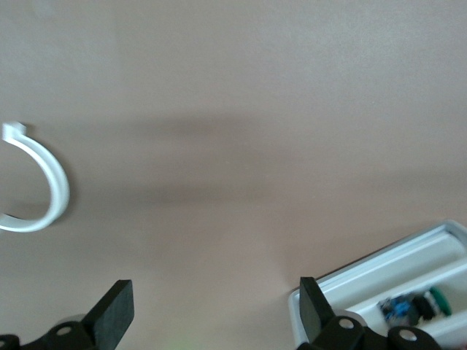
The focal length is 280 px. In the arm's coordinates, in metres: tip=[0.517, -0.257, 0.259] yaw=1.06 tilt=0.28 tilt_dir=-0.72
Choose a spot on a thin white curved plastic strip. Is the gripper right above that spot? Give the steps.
Thin white curved plastic strip: pixel (15, 136)
Going straight down, the gripper lands at: (239, 155)
Offset right in the picture ≈ -0.325 m
Offset up in the picture ≈ 0.034 m
Picture right, in the arm's axes = (cos(yaw), sin(yaw)) = (cos(1.06), sin(1.06)) = (0.489, 0.872)
Picture up, in the arm's axes = (-sin(yaw), cos(yaw)) = (-0.872, 0.489)
Move = offset right * picture right + offset up * picture up = -0.325 * (0.489, 0.872) + 0.034 * (-0.872, 0.489) = (-0.189, -0.267) m
New position = tip + move = (0.517, -0.257) + (-0.189, -0.267) = (0.328, -0.524) m
Distance to move = sqrt((-0.189)^2 + (-0.267)^2) = 0.327 m
Lined up (within 0.02 m)? 0.327 >= 0.02, so no
